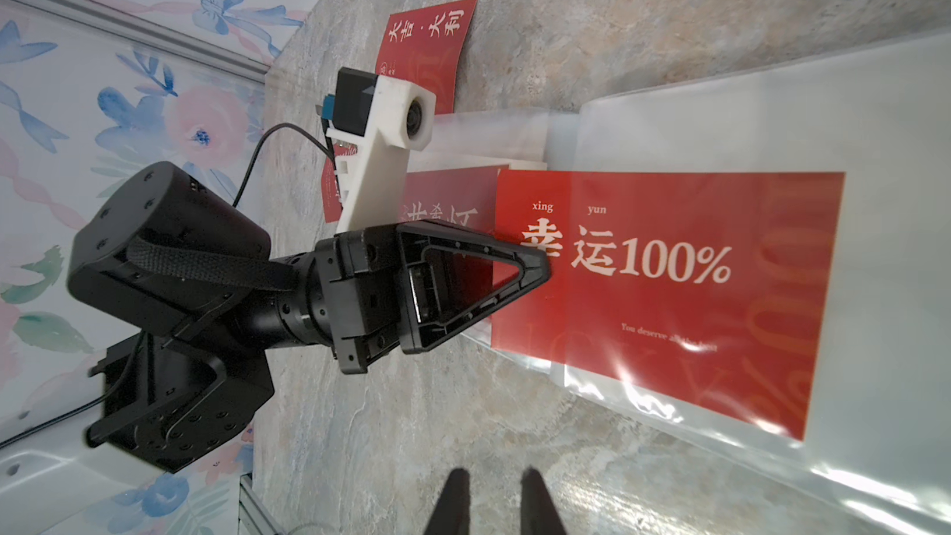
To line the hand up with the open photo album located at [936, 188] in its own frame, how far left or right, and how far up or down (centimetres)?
Move 14.3 centimetres to the right and 5.2 centimetres up.
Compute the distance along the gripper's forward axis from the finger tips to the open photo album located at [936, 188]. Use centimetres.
Estimated 6.5 centimetres.
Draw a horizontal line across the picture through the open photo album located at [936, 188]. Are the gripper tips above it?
No.
